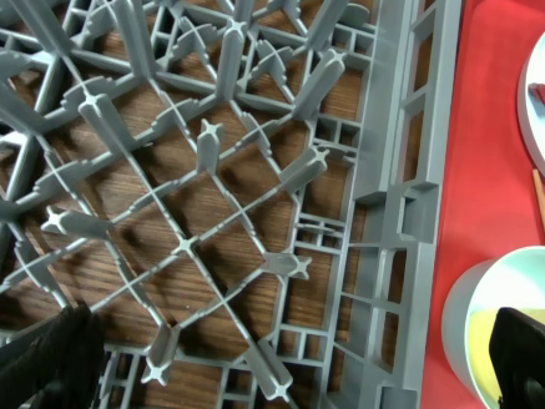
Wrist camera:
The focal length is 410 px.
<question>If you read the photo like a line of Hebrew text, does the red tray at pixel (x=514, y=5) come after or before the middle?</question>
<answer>before</answer>
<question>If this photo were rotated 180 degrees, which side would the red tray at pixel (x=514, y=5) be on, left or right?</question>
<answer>left</answer>
